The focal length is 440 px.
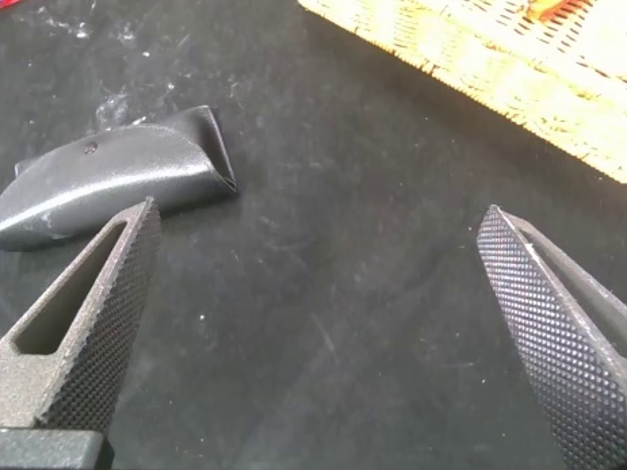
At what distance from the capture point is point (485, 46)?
0.246 m

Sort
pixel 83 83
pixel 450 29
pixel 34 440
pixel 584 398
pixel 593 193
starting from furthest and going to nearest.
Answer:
pixel 83 83 > pixel 593 193 > pixel 450 29 > pixel 584 398 > pixel 34 440

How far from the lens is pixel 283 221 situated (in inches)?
11.74

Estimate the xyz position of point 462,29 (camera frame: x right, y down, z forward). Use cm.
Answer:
(8.1, -11.2, 24.5)

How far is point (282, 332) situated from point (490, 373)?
0.416ft

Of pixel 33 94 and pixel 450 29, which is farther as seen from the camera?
pixel 33 94

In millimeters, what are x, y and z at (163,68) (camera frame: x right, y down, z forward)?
(-117, -130, 336)

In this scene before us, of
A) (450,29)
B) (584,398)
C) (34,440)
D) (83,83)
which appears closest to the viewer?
(34,440)

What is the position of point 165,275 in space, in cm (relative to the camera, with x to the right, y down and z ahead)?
(-10.3, 2.8, 30.2)

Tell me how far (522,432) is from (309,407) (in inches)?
4.80

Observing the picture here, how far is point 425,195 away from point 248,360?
157 millimetres

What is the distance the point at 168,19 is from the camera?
0.345 metres

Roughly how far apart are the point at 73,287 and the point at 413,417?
225mm

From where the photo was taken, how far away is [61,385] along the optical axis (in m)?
0.072

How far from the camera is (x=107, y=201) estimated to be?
285 mm

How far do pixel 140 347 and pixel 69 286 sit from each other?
0.726 feet

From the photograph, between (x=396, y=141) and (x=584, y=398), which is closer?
(x=584, y=398)

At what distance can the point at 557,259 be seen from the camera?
105mm

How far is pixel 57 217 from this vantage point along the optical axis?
0.287m

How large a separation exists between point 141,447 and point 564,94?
1.073ft

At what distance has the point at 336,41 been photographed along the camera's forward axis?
321 millimetres

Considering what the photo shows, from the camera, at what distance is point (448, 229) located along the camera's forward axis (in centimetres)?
28.3

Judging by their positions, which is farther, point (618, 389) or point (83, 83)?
point (83, 83)
